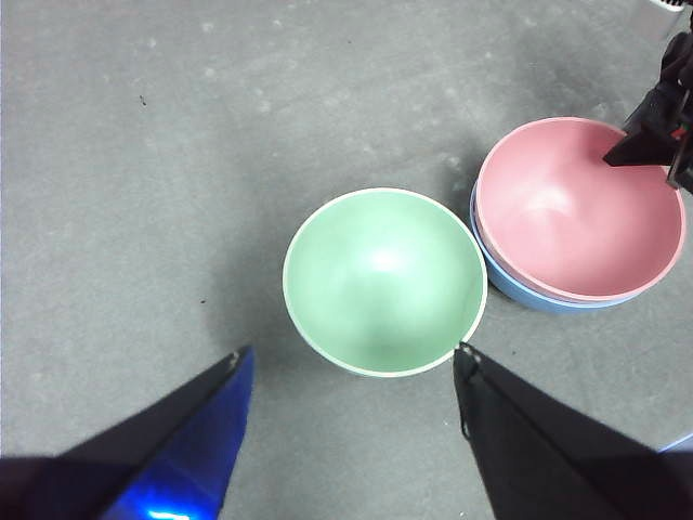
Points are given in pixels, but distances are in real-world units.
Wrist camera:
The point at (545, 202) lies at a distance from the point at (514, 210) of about 1.2 inches.
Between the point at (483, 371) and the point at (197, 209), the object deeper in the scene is the point at (197, 209).
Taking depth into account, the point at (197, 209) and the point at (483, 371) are 16.4 inches apart.
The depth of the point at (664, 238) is 14.9 inches.
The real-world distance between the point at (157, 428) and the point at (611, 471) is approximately 2.9 inches.
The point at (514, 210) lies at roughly 17.8 inches from the camera.
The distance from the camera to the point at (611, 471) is 2.6 inches.
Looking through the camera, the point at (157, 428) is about 3.4 inches away.
